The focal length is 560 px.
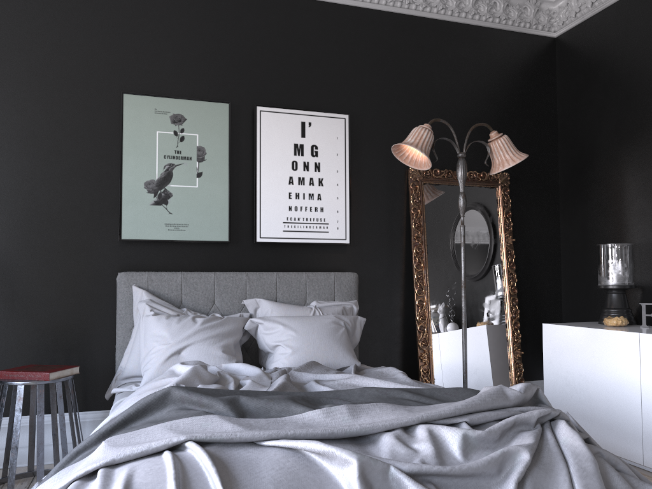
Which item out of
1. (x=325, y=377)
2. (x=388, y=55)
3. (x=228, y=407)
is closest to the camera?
(x=228, y=407)

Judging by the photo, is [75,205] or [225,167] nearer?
[75,205]

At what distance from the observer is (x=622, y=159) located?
459 cm

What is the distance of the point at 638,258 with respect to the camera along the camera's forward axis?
4.42 meters

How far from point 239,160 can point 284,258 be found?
84cm

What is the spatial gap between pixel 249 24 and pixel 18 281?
2553 mm

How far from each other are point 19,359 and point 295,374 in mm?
2044

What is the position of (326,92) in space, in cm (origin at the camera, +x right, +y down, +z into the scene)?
(1, -133, 460)

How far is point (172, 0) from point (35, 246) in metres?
2.07

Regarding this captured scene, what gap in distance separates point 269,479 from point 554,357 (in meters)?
3.30

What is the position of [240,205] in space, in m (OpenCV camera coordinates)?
(-0.65, -0.39, 4.34)

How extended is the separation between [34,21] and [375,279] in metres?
3.14

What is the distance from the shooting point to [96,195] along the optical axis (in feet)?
13.2

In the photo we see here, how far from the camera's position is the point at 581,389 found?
4.11m

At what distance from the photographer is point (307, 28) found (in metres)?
4.58

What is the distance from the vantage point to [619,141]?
4.62m

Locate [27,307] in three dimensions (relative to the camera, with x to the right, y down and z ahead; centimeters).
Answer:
(-204, 35, 385)

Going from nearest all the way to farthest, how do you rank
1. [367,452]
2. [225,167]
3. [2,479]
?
1. [367,452]
2. [2,479]
3. [225,167]

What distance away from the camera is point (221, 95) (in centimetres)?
433

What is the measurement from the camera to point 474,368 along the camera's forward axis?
15.4 ft

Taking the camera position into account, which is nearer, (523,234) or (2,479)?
(2,479)

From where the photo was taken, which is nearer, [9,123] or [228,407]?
[228,407]

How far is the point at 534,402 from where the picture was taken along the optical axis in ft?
8.30
